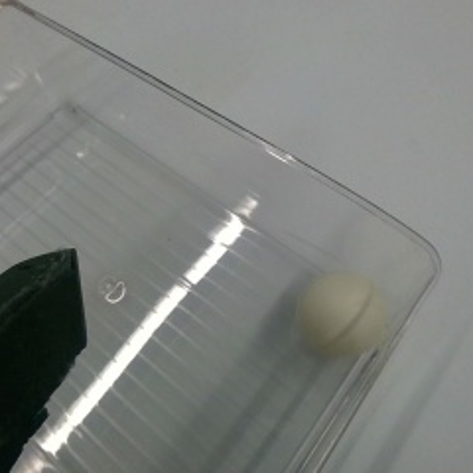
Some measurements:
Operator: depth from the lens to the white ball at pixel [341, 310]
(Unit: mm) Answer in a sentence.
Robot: The camera sees the white ball at pixel [341, 310] at a depth of 181 mm.
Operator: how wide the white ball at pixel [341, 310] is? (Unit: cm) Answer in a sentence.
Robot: The true width of the white ball at pixel [341, 310] is 4 cm.
